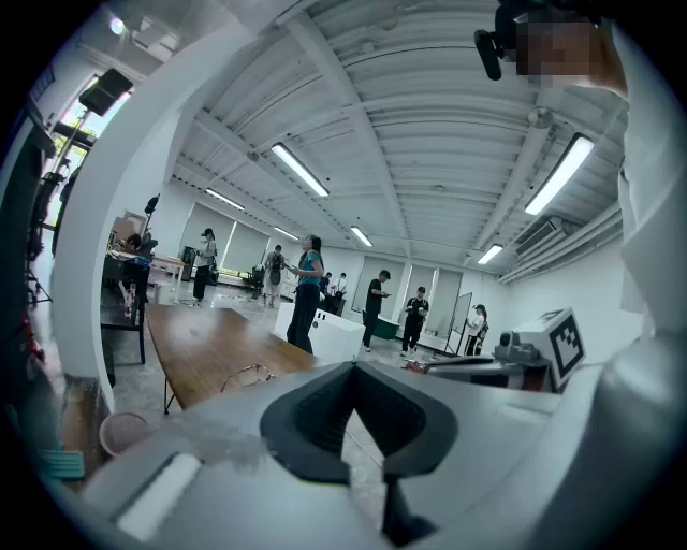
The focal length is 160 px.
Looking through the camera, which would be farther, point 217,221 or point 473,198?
point 217,221

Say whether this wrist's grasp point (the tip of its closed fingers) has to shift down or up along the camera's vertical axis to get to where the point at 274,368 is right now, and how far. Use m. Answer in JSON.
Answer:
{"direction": "down", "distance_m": 0.292}

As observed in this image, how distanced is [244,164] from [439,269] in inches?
214.23

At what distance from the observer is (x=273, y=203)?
393.4 centimetres

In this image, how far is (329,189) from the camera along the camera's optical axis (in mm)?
2883

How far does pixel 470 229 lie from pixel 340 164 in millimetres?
2757

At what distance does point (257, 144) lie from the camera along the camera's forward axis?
1888 mm

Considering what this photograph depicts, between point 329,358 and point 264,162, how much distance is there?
330.7cm

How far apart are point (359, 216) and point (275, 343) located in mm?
3518

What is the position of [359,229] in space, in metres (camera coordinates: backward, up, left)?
(-3.649, 1.139, -0.253)

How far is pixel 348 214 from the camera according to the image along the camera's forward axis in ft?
12.166

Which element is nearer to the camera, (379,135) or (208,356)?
(208,356)

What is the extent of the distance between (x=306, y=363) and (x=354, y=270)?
4409mm

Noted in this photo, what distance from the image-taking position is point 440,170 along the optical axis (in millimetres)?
1718

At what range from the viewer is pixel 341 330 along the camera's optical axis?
226.9cm

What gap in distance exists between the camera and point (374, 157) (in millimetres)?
1663

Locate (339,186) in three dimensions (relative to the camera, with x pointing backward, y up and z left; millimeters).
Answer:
(-2711, 1676, 152)

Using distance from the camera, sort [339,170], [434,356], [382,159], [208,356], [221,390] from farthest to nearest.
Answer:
[434,356], [339,170], [382,159], [208,356], [221,390]

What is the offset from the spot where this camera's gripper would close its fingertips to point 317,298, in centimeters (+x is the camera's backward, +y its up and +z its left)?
(-159.3, -15.4, 33.7)

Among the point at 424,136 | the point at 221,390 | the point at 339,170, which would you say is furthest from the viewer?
the point at 339,170

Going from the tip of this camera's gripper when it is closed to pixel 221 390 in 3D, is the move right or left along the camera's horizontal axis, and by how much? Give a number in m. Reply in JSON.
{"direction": "left", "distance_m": 0.358}

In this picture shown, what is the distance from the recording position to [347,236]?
464.7 centimetres

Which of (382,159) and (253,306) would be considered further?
(253,306)

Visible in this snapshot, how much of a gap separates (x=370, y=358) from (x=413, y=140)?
10.937 ft

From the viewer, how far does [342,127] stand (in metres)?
1.493

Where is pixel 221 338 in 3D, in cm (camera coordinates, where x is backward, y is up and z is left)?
(-59.3, -26.9, 56.4)

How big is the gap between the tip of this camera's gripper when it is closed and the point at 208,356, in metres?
0.645
